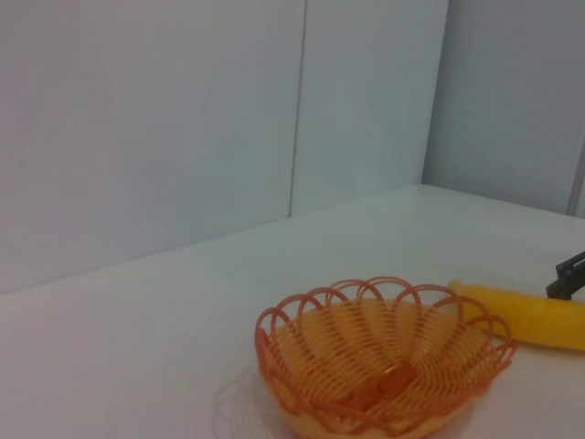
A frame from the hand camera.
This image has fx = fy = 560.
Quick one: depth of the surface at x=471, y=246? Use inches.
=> 25.2 in or so.
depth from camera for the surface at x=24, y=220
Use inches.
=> Estimated at 17.3 in.
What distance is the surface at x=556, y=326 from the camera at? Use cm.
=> 41.0 cm from the camera.
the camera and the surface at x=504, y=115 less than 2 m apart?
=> yes
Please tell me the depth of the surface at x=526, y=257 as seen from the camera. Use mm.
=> Somewhere near 617 mm.
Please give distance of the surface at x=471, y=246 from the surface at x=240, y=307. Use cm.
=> Roughly 31.5 cm in a straight line.
